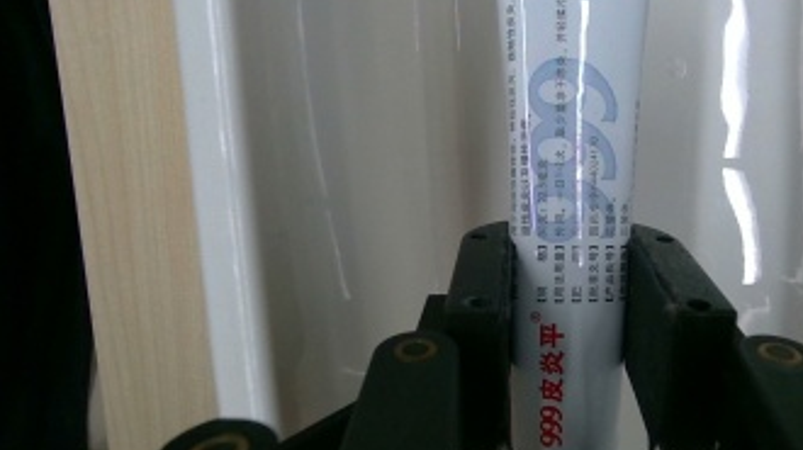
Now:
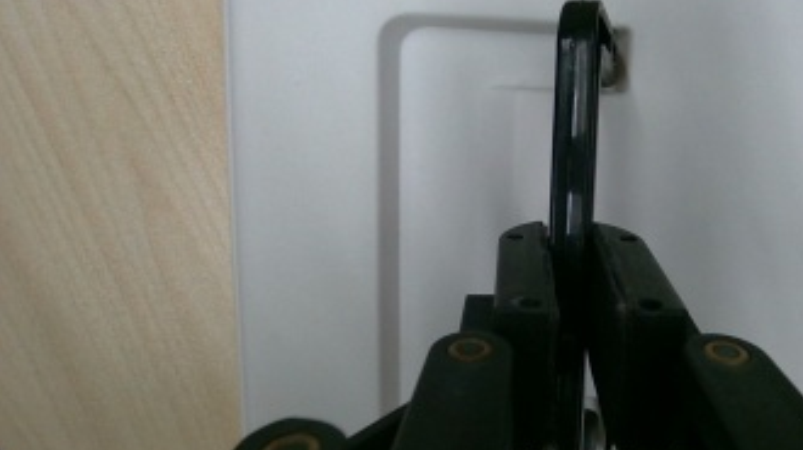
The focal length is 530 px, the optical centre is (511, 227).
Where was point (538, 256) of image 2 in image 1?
on the gripper
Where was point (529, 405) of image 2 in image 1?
on the gripper
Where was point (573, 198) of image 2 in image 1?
moved
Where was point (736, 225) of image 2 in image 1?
out of view
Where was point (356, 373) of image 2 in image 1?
out of view
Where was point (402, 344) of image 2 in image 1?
out of view
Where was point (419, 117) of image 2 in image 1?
out of view
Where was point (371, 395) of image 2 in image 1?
out of view
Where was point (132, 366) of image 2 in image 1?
out of view
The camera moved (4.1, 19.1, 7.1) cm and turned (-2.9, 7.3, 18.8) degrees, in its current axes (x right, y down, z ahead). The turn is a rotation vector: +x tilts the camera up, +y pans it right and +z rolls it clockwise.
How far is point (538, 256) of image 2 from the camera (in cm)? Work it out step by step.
In image 1: it moves with the camera, so can't triangulate
Depth ≈ 9.4 cm
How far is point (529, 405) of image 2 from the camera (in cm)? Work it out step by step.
In image 1: it moves with the camera, so can't triangulate
Depth ≈ 7.6 cm
